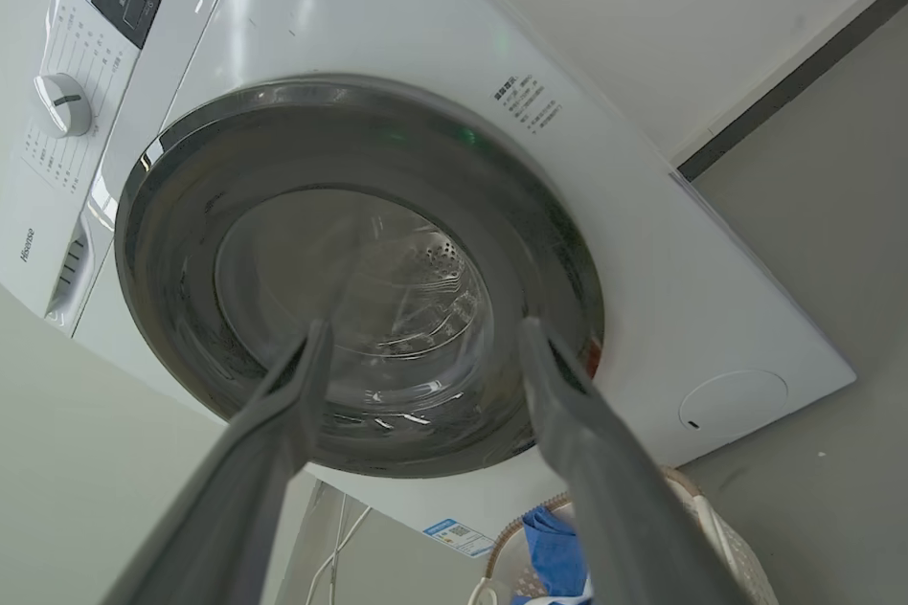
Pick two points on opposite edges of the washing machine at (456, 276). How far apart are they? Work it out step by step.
Real size: about 81.7 cm
Edge pixels: (48, 12), (719, 446)
Size in pixels = sqrt((719 - 48)^2 + (446 - 12)^2) = 799 px
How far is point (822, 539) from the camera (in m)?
0.46
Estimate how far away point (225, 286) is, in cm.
52.4
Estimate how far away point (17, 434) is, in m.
1.05
